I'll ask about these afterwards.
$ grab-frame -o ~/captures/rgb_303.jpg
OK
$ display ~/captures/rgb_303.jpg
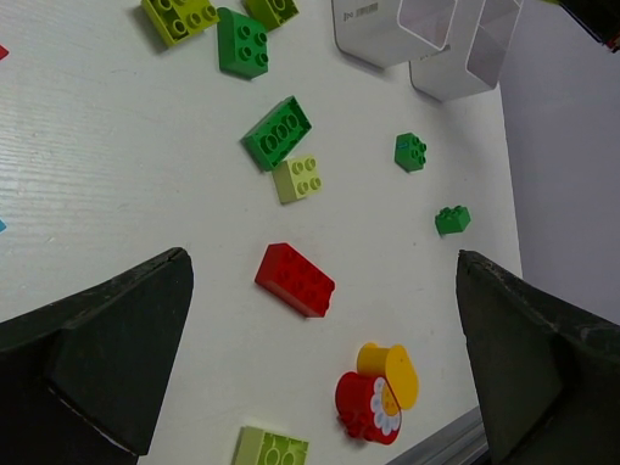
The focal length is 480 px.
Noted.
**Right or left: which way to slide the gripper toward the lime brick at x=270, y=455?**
Left

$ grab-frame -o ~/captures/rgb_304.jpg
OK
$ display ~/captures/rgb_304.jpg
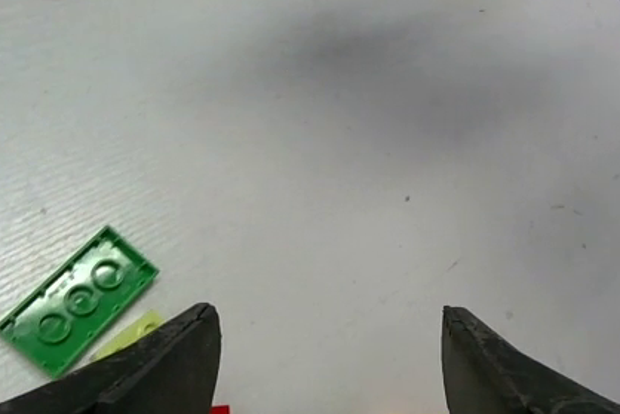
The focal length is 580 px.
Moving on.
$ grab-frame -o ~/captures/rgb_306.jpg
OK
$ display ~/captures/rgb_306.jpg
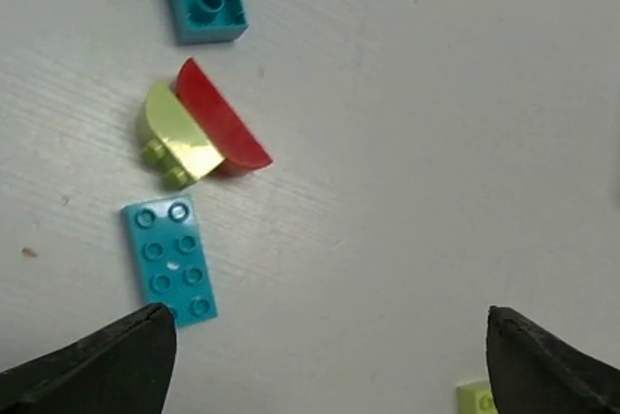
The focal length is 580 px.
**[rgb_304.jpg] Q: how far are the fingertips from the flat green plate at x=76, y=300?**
15.8 cm

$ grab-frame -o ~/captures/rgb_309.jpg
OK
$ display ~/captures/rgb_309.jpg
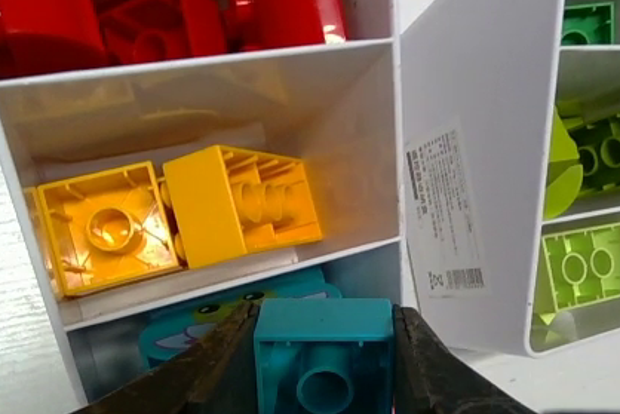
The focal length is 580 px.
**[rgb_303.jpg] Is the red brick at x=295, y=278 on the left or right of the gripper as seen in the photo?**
Left

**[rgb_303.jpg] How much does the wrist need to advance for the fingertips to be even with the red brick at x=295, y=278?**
10.3 cm

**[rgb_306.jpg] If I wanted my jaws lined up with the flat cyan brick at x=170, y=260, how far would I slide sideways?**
8.2 cm left

